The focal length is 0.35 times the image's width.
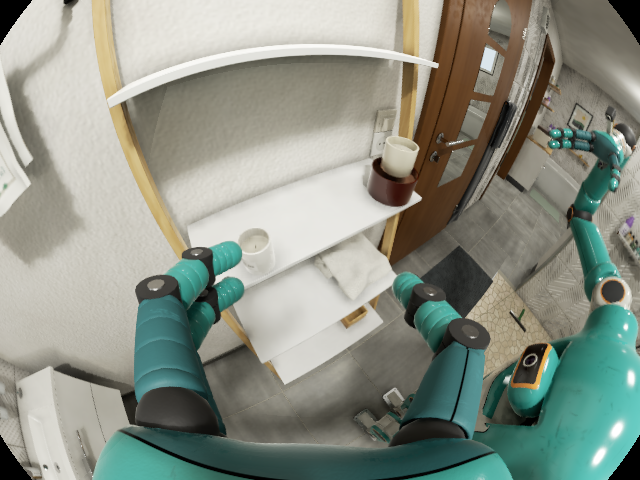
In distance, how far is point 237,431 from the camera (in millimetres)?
876

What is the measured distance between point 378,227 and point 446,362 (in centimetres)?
105.4

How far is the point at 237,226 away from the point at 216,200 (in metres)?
0.086

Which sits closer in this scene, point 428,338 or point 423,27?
point 428,338

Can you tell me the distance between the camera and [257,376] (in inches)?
43.42

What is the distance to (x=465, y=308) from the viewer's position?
54.30 inches

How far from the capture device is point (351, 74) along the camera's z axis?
0.428 metres

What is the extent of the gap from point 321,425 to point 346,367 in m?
0.379

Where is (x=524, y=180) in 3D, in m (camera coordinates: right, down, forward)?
(3.124, -0.909, 2.361)

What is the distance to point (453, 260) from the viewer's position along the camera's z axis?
165.4 centimetres

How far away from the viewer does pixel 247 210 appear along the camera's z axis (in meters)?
0.508

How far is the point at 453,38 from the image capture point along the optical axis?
0.420 metres

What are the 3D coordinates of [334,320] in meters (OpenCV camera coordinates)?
(0.047, 0.262, 0.701)

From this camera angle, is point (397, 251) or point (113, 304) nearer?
point (113, 304)

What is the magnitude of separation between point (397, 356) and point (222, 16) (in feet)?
5.221

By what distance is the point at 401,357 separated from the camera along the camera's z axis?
46.99 inches

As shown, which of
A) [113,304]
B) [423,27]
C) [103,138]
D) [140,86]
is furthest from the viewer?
[113,304]

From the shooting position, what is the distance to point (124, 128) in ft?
0.645

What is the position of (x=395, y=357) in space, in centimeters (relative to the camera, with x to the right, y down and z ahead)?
(46.0, 71.6, 119.5)

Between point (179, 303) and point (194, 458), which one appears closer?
point (194, 458)

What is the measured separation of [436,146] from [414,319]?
0.935 metres

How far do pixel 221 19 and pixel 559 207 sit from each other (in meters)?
4.868

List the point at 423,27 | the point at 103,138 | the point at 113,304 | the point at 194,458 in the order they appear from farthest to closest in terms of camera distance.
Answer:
the point at 113,304, the point at 423,27, the point at 103,138, the point at 194,458
